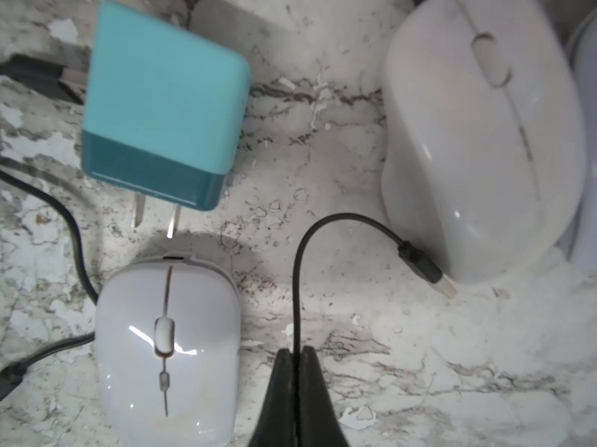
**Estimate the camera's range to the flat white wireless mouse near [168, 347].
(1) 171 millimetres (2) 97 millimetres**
(2)

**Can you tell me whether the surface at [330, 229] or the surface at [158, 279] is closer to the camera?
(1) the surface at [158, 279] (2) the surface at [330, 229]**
(1)

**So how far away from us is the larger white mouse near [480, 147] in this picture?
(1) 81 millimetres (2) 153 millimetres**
(1)

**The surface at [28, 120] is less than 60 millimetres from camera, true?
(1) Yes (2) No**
(2)

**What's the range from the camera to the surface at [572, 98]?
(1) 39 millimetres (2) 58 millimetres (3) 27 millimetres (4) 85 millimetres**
(4)

